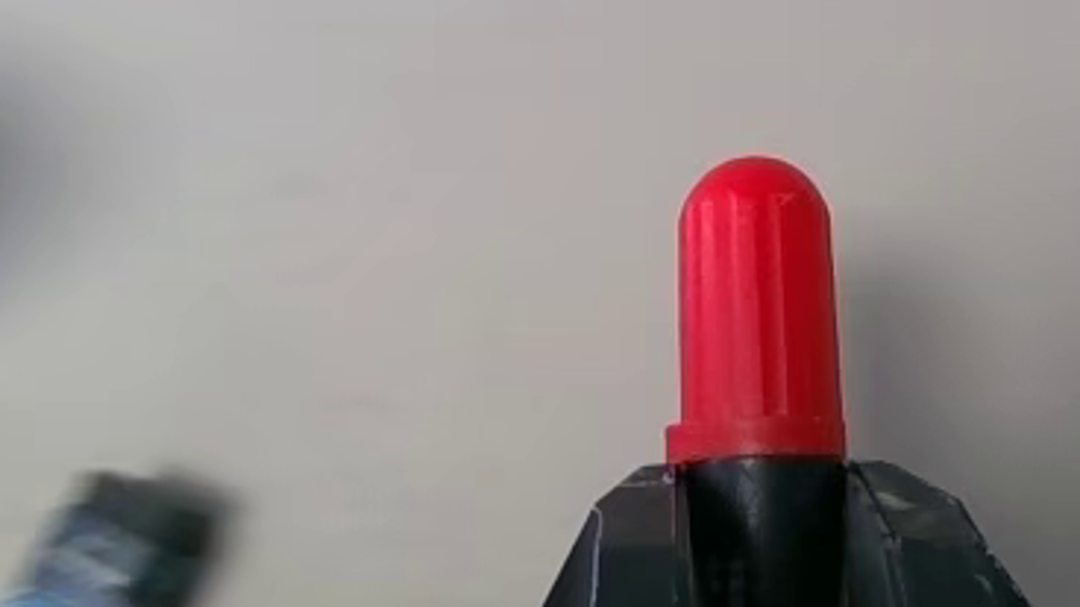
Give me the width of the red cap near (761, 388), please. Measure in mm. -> 16
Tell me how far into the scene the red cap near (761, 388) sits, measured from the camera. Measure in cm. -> 11.6
